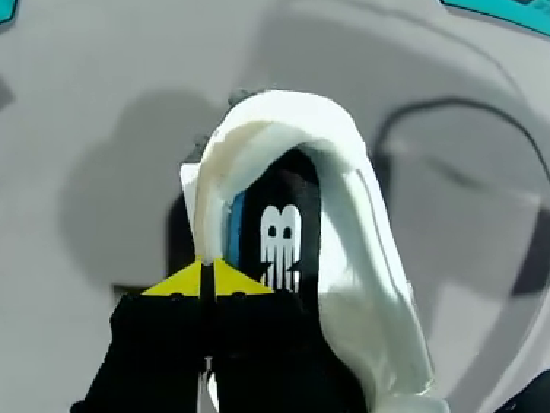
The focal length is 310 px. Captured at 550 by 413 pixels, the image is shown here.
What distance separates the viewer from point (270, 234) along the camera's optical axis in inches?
5.05

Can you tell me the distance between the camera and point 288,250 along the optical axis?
0.131 m

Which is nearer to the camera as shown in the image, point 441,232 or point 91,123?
point 91,123

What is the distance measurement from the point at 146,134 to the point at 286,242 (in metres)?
0.118

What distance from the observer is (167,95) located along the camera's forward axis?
0.184 meters

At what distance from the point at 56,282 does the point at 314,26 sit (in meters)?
0.266

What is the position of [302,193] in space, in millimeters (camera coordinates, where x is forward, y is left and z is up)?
(125, -11, 5)

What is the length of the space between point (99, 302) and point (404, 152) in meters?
0.243

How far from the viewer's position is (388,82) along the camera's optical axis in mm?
218

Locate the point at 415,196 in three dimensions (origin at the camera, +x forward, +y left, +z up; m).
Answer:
(0.224, -0.110, 0.004)

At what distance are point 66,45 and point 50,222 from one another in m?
0.132

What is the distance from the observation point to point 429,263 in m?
0.230

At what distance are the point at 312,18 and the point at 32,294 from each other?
0.972ft

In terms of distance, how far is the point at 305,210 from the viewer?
0.129 meters

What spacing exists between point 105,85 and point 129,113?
0.092 feet

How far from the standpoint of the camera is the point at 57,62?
16.5 centimetres

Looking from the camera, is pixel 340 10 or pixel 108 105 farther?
pixel 340 10

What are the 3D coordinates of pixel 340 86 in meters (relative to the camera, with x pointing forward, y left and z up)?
(0.209, -0.050, 0.083)

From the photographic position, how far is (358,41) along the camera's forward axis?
212 mm

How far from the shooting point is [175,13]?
0.598 ft
